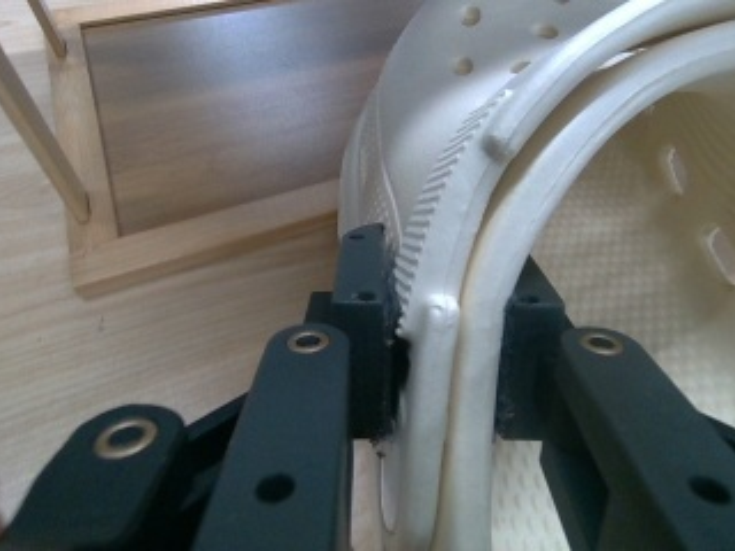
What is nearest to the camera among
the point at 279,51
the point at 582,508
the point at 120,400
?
the point at 582,508

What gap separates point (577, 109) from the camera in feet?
0.241

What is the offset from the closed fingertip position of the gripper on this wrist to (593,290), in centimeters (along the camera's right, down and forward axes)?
(5.7, 0.3, 4.6)

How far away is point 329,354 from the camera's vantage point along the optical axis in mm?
70

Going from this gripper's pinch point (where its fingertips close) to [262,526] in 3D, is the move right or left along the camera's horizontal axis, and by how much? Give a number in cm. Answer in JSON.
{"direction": "left", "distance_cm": 2.6}

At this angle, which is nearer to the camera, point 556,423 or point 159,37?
point 556,423

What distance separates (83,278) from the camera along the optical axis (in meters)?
0.212

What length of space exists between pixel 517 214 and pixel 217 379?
0.156 metres

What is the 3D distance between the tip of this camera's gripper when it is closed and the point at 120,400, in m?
0.143

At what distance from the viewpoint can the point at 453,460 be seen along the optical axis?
0.071m

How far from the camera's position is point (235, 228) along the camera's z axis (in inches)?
9.06

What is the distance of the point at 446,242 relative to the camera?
2.95 inches

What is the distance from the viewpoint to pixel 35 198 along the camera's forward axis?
0.811 ft

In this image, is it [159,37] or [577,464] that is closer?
[577,464]

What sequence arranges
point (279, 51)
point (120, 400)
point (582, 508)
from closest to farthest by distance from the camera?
point (582, 508) → point (120, 400) → point (279, 51)

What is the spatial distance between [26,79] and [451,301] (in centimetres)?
32.6

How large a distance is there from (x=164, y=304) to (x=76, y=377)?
0.042 m

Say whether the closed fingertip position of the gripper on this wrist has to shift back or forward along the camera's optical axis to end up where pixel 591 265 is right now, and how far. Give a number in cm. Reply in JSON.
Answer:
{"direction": "forward", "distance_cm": 4.8}

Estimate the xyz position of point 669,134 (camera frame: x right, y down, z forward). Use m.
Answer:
(0.087, -0.041, 0.139)

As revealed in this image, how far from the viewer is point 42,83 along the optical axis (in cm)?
29.4

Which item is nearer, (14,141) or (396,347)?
(396,347)

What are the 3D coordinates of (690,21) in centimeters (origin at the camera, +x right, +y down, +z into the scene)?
(4.8, -3.8, 7.1)

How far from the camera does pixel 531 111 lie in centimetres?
7.2

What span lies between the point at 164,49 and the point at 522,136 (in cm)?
30.7

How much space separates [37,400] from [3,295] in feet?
0.181

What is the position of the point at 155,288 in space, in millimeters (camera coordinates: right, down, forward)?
(-92, 5, 221)

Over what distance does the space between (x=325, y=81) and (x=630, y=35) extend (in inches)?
9.96
